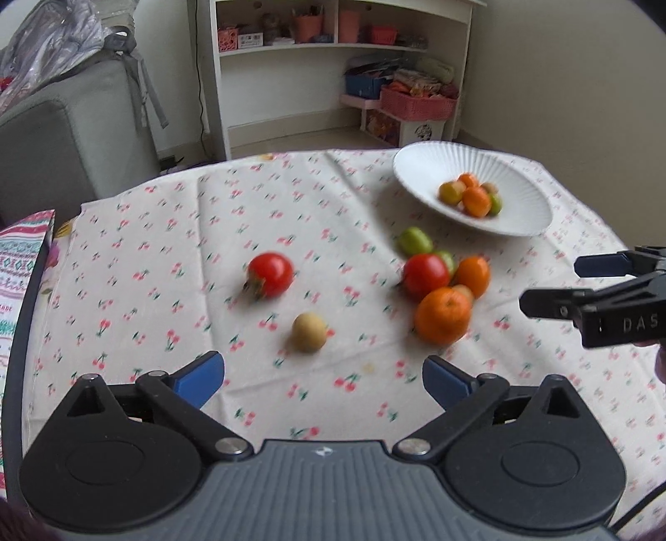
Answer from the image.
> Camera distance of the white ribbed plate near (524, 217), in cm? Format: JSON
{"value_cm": 31}
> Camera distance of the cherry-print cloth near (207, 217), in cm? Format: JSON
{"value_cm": 33}
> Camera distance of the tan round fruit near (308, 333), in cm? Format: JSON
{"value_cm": 21}
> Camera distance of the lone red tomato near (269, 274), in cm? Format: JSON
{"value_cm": 24}
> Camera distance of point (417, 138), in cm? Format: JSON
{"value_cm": 117}
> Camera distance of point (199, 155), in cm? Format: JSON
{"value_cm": 110}
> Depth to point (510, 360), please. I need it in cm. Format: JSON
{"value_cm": 22}
